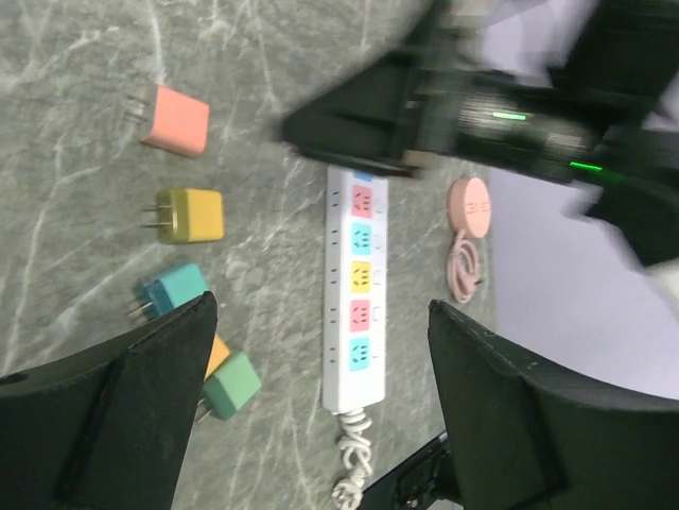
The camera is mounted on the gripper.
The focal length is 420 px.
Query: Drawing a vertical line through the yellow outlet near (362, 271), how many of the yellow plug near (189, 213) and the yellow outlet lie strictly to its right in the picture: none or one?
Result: none
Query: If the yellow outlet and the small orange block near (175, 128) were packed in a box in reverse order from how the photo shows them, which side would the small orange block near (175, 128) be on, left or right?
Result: right
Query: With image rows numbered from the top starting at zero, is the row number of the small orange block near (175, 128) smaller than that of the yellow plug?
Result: yes
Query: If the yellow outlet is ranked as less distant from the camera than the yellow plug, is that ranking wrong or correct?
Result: wrong
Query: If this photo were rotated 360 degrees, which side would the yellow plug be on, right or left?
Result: left
